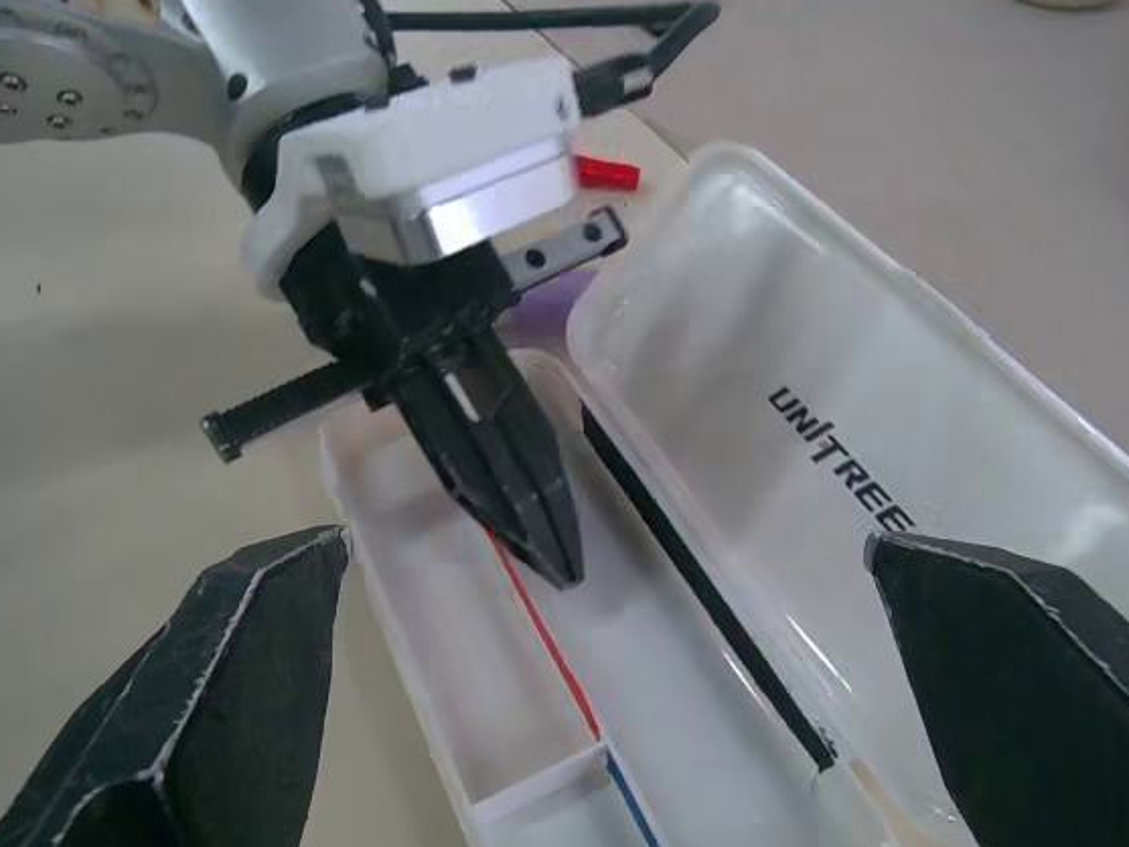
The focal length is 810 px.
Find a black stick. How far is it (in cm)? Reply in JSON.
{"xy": [708, 590], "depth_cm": 23.1}
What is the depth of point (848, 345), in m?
0.214
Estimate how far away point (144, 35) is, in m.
0.188
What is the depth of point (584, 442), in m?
0.268
